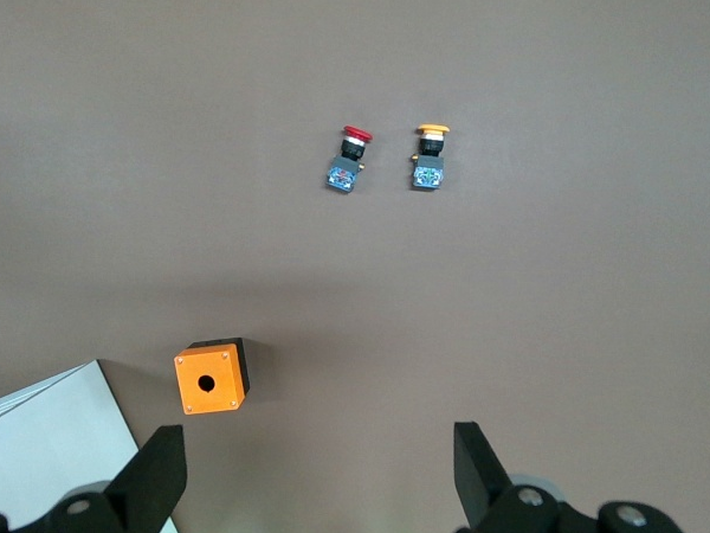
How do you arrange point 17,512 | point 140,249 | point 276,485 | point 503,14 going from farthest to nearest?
point 276,485 → point 140,249 → point 503,14 → point 17,512

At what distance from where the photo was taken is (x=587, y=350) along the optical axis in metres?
0.624

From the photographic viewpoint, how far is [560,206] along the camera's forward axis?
598mm

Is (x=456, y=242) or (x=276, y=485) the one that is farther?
(x=276, y=485)

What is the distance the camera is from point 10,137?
0.600 m

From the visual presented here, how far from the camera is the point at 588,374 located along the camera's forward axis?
0.629 metres

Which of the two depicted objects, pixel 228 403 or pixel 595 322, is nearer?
pixel 228 403

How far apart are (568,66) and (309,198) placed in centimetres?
36.7

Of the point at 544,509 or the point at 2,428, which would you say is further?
the point at 2,428

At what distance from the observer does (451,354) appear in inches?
24.76

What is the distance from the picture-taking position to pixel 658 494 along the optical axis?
65.1 centimetres

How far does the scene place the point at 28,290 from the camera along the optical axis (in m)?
0.628

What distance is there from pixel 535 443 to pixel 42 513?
23.81 inches

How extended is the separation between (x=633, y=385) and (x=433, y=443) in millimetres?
286

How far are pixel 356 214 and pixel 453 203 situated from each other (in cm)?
12.8

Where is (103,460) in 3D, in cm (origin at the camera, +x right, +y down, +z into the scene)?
(-32.2, 24.8, 57.9)

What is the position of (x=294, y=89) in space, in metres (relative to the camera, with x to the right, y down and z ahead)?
(-0.078, -0.227, 0.584)

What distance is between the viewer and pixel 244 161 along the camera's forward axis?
59.8cm

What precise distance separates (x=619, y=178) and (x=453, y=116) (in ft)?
0.752

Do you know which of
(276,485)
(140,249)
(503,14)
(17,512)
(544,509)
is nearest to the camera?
(544,509)

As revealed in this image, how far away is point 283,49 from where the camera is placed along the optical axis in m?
0.578

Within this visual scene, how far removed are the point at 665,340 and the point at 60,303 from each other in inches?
32.78

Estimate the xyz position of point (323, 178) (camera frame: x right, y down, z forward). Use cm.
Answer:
(-4.1, -11.5, 59.9)
